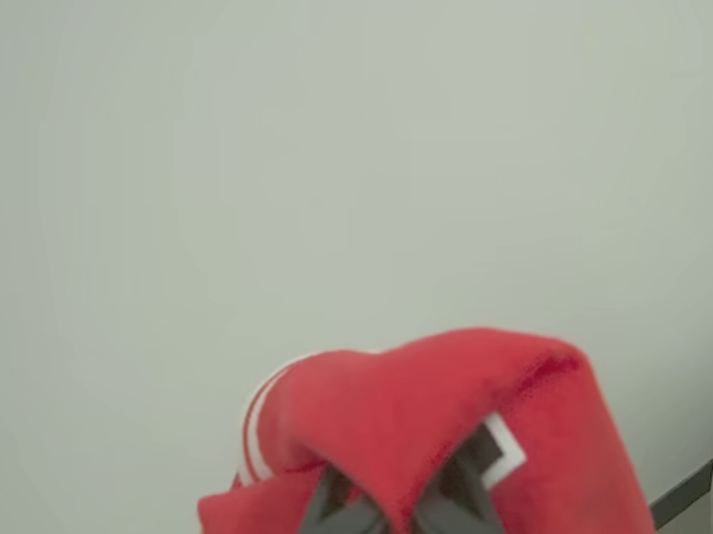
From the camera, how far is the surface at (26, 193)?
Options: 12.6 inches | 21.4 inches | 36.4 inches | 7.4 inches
21.4 inches

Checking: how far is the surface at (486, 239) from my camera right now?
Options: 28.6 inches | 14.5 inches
28.6 inches

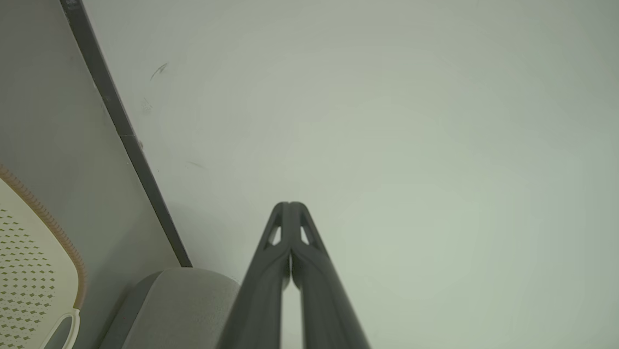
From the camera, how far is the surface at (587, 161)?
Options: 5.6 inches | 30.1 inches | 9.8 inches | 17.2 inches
30.1 inches

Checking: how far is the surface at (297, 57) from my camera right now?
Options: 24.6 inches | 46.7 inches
24.6 inches

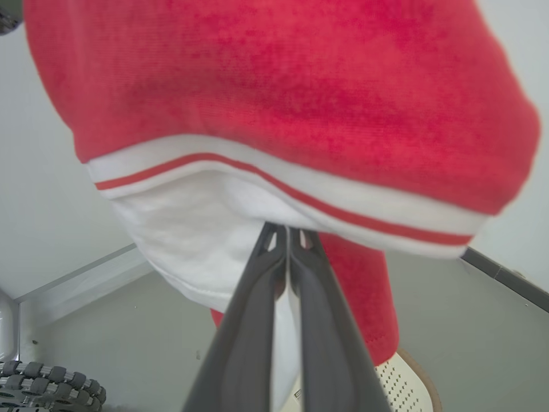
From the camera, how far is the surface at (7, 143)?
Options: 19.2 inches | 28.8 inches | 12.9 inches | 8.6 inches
19.2 inches

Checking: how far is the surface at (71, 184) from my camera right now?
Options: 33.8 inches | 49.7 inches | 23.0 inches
23.0 inches

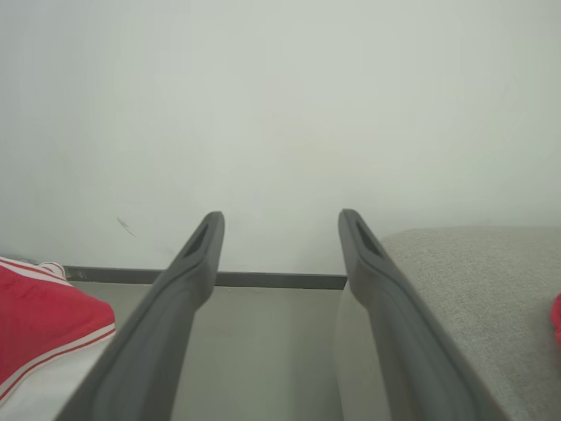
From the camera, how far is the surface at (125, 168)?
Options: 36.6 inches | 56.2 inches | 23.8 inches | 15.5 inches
23.8 inches

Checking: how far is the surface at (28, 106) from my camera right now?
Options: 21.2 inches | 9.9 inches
21.2 inches

